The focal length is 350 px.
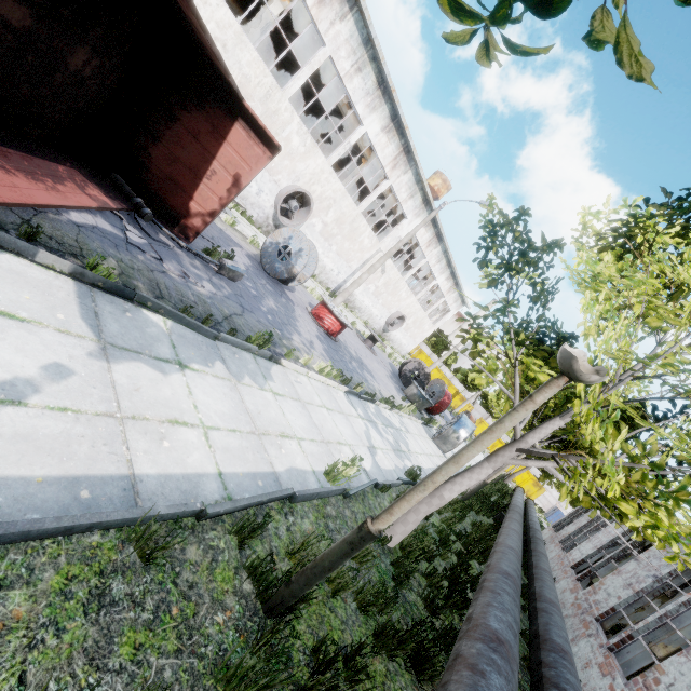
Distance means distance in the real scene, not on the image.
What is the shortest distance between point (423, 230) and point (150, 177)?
912 inches

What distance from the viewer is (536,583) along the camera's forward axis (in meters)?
7.50

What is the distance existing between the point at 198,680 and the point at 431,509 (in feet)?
13.5

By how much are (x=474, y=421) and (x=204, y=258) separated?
2962 centimetres

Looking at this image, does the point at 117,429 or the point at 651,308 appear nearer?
the point at 117,429

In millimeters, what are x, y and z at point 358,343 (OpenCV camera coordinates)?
(800, -96, 20484)

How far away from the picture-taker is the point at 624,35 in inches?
38.2

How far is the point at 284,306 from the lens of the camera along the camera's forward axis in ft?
39.2

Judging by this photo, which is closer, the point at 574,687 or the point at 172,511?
the point at 172,511

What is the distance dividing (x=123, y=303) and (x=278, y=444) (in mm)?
2879

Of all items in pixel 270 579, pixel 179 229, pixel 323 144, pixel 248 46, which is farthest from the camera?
pixel 323 144

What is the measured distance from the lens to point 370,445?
877 centimetres

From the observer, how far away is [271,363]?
23.9 ft

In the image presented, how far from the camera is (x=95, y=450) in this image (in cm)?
285

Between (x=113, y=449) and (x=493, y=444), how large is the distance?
5174cm

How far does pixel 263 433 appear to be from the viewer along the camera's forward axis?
5.11 meters

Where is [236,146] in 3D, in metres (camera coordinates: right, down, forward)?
(-2.33, -4.27, 7.41)

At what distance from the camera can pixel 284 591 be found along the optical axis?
2996 millimetres

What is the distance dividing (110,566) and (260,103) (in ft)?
58.3

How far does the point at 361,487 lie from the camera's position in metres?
6.16

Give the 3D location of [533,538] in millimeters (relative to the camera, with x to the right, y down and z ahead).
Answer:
(6625, 6777, 12148)

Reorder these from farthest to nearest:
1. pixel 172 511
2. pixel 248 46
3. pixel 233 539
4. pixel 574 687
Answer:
pixel 248 46, pixel 574 687, pixel 233 539, pixel 172 511

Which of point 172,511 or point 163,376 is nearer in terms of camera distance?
point 172,511
